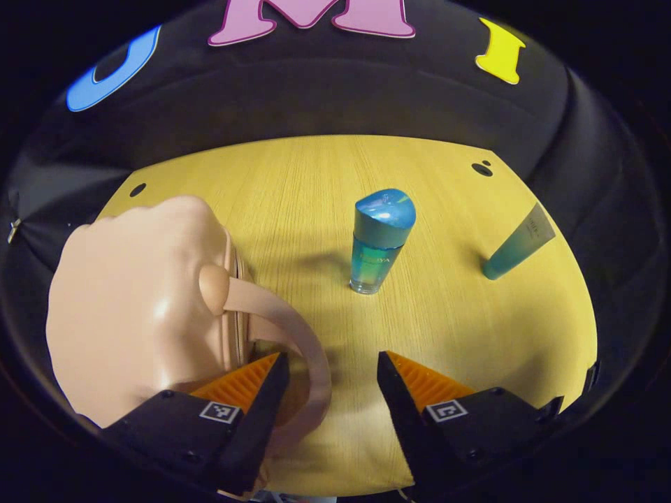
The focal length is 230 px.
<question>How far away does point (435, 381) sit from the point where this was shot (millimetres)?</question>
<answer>86</answer>
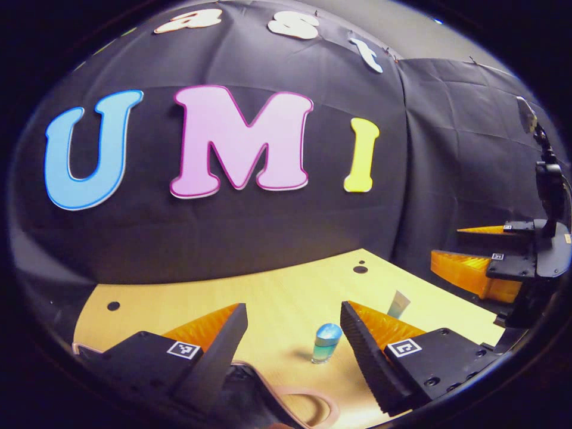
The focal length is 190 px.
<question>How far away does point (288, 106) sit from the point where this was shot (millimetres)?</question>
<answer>413</answer>
